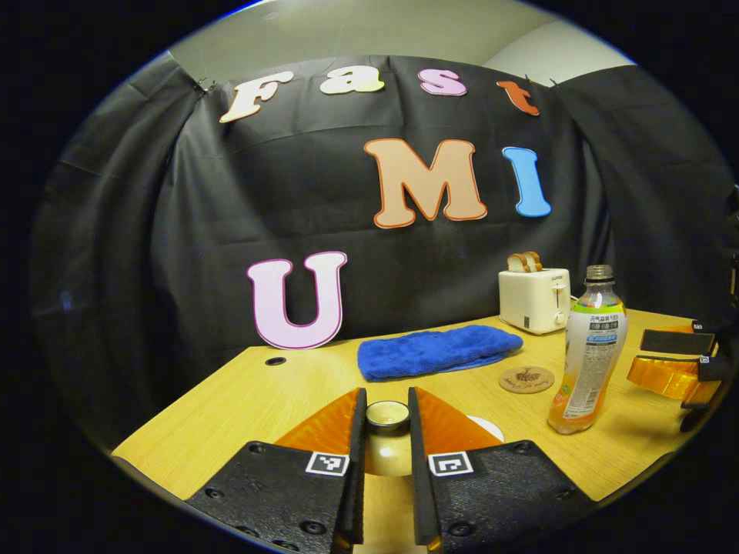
What depth would a depth sensor at the camera report for the point at (272,173)?
[1] 42 centimeters
[2] 65 centimeters

2

Give the 3D distance separating the point at (560,426) and the point at (245,271).
[1] 76 centimeters
[2] 48 centimeters

1

Which of the two, the point at (342,348) or the point at (396,312), is further from the camera?
[1] the point at (396,312)
[2] the point at (342,348)

1

Between the point at (278,350) and the point at (269,226), what's the distance?
[1] 39 centimeters
[2] 72 centimeters

1

what depth is the point at (278,350) at
[1] 33 centimeters
[2] 10 centimeters
[3] 18 centimeters
[4] 61 centimeters

4

